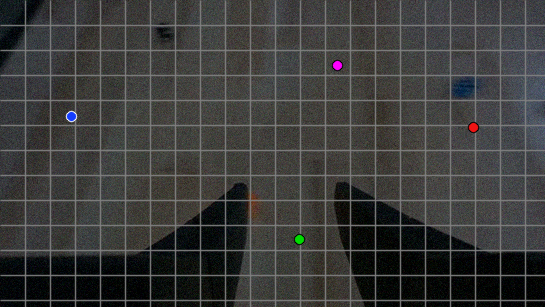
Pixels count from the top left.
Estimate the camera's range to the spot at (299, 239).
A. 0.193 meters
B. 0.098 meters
A
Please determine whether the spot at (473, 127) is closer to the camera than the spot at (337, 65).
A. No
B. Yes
B
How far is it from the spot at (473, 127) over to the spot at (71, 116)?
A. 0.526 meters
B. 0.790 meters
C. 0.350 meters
C
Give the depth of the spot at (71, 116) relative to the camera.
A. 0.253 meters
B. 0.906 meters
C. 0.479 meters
A
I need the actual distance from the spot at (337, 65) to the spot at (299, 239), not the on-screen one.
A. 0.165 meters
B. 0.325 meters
A
